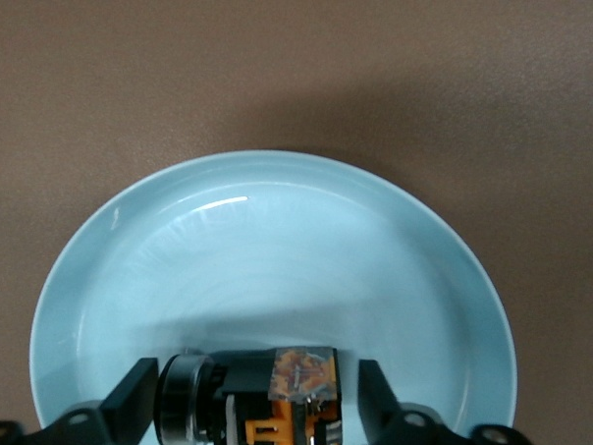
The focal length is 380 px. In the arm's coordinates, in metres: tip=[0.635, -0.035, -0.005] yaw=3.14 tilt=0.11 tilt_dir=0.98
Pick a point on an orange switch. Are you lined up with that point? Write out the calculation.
Orange switch: at (286, 406)
Where the gripper would land: (258, 383)
Error right in the image ≈ 0.014 m
Error up in the image ≈ 0.012 m (measured in the arm's xy plane; from this camera angle, the point appears below the landing spot)
Image right, in the arm's axes = (cos(yaw), sin(yaw)) = (cos(3.14), sin(3.14)) = (-1.000, 0.002)
Image up, in the arm's axes = (-sin(yaw), cos(yaw)) = (-0.002, -1.000)
Move = error right * image right + error up * image up = 0.014 * (-1.000, 0.002) + 0.012 * (-0.002, -1.000) = (-0.014, -0.012) m
New position = tip + move = (0.635, -0.035) + (-0.014, -0.012) = (0.621, -0.047) m
Distance to move = sqrt((-0.014)^2 + (-0.012)^2) = 0.018 m
Lined up (within 0.02 m)? 0.018 < 0.02, so yes
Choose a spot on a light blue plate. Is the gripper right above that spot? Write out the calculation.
Light blue plate: at (259, 195)
Where the gripper would land: (258, 383)
Error right in the image ≈ 0.004 m
Error up in the image ≈ 0.082 m
Image right, in the arm's axes = (cos(yaw), sin(yaw)) = (cos(3.14), sin(3.14)) = (-1.000, 0.002)
Image up, in the arm's axes = (-sin(yaw), cos(yaw)) = (-0.002, -1.000)
Move = error right * image right + error up * image up = 0.004 * (-1.000, 0.002) + 0.082 * (-0.002, -1.000) = (-0.004, -0.082) m
New position = tip + move = (0.635, -0.035) + (-0.004, -0.082) = (0.631, -0.117) m
Distance to move = sqrt((-0.004)^2 + (-0.082)^2) = 0.082 m
Lined up (within 0.02 m)? 0.082 >= 0.02, so no
